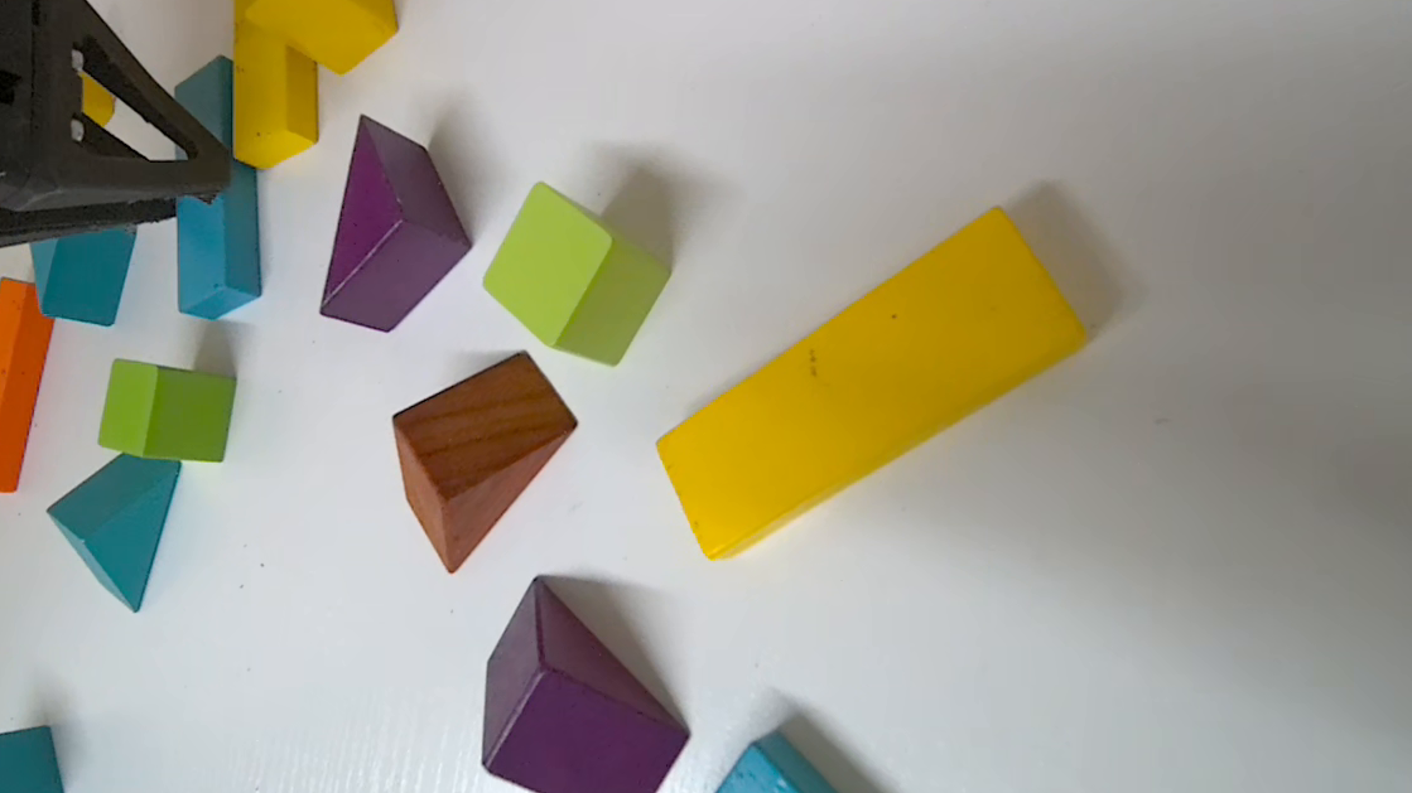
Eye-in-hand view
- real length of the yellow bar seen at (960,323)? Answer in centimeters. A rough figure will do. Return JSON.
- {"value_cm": 9}
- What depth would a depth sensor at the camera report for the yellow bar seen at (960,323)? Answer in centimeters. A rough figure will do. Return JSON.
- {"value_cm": 17}
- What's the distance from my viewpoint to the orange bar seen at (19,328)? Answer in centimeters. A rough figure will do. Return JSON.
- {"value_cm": 37}
